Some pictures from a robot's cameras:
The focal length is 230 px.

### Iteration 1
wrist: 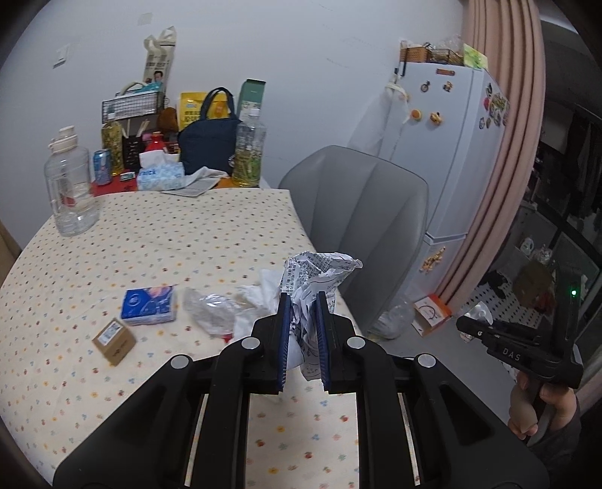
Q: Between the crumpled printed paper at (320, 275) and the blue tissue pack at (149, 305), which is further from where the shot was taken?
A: the blue tissue pack
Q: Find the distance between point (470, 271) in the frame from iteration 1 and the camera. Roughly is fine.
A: approx. 46 inches
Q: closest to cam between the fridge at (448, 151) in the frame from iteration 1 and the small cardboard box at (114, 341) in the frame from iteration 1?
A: the small cardboard box

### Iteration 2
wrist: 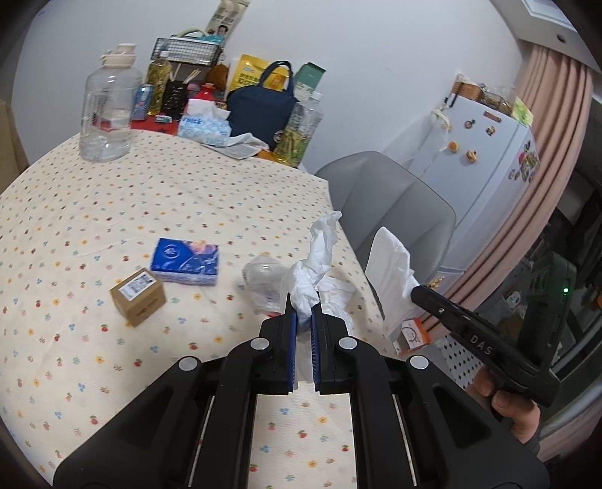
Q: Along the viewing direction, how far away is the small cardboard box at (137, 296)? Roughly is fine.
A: approx. 6 inches
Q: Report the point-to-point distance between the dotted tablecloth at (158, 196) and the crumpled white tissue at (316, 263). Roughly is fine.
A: approx. 12 inches
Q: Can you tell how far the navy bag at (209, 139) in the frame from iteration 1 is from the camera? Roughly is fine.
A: approx. 24 inches
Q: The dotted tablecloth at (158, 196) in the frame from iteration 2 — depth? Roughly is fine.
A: approx. 12 inches

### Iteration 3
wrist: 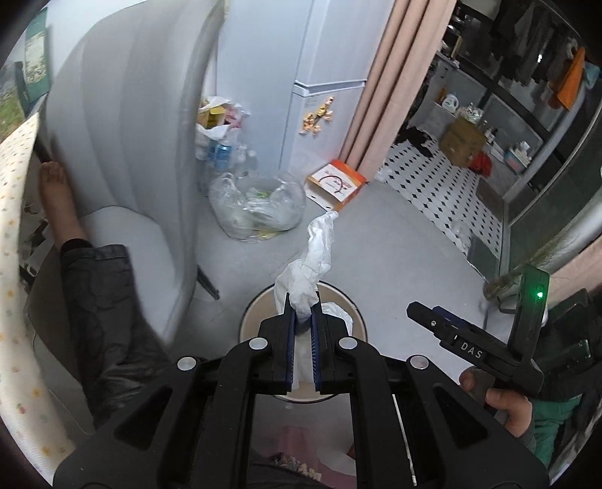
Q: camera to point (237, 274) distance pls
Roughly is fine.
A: approx. 34 inches

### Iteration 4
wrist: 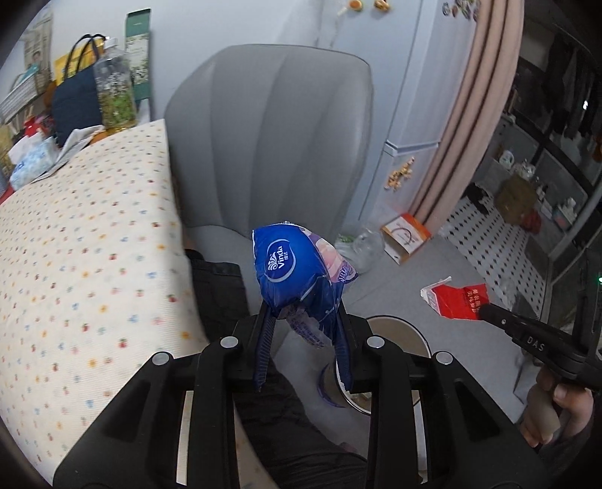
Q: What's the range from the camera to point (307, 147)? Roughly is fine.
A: approx. 15 inches
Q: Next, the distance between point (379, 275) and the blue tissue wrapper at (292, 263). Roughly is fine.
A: approx. 43 inches
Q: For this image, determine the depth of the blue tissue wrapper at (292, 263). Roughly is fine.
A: approx. 4 inches
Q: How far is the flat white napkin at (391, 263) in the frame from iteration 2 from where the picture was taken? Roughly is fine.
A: approx. 10 inches
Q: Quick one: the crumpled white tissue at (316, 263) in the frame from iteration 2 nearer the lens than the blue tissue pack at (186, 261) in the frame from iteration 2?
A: yes
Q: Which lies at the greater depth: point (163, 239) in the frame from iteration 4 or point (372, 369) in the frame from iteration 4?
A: point (163, 239) in the frame from iteration 4
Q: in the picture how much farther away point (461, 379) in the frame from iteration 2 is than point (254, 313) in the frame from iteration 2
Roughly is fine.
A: approx. 39 inches
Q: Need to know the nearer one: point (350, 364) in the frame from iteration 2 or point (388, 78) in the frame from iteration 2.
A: point (350, 364) in the frame from iteration 2
